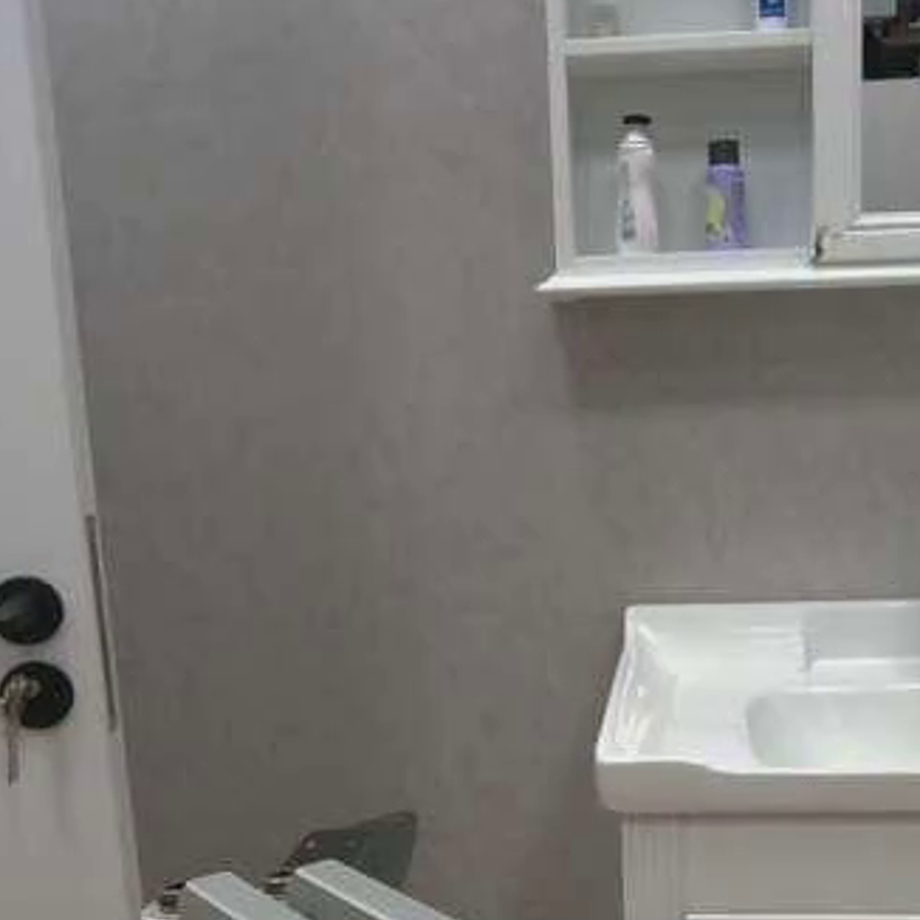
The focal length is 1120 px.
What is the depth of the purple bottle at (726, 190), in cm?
122.2
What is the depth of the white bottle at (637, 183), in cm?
120.9
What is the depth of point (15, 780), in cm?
68.4
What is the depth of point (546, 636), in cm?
138.4
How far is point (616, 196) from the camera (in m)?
1.285
